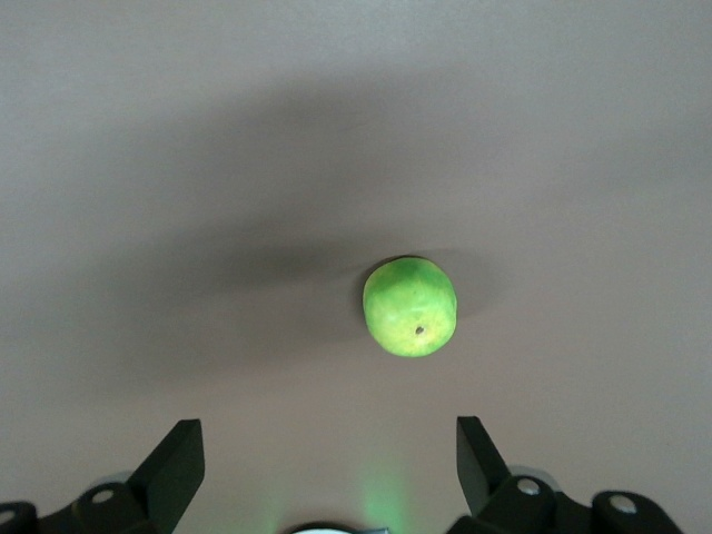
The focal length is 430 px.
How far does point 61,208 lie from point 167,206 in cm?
9.0

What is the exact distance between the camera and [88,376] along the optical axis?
44.8 centimetres

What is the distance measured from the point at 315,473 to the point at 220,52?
46.3cm

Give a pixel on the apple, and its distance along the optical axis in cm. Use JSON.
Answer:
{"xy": [411, 306], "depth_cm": 33.7}

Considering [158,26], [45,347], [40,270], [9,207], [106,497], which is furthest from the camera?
[45,347]

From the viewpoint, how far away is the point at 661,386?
46.1cm

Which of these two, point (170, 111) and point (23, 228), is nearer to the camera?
point (170, 111)

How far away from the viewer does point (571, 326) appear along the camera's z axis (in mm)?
422

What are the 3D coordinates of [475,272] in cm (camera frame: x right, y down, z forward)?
(10.7, 0.3, 39.2)

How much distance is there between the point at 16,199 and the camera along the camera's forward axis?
13.96 inches

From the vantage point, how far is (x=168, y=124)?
0.327 metres

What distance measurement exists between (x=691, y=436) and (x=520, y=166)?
1.349 ft

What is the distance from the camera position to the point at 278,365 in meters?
0.442

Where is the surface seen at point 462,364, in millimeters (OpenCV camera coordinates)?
(107, 99, 444)

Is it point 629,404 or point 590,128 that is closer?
point 590,128

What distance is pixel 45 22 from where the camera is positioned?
0.294 m

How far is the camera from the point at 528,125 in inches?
12.99

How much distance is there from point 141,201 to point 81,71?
0.333 ft
